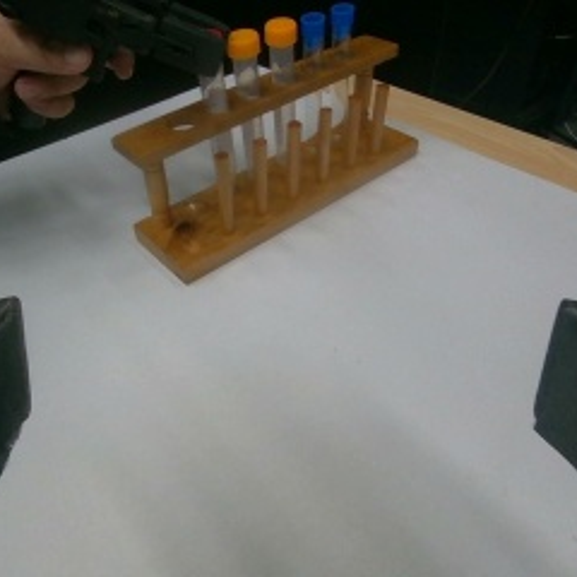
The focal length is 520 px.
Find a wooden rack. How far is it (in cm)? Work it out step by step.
Pixel: (198, 232)
Edge pixels: (250, 99), (298, 219)
Apparent span = √((298 − 250)² + (219 − 99)²) = 129 px
Real span ≈ 9.1 cm
Distance = focal length × real span / apparent span = 520 × 9.1 / 129 = 36.7 cm
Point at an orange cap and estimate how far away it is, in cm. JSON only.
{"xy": [244, 39], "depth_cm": 32.7}
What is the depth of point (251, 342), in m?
0.310
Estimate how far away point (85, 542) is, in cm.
23.2
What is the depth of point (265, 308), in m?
0.328
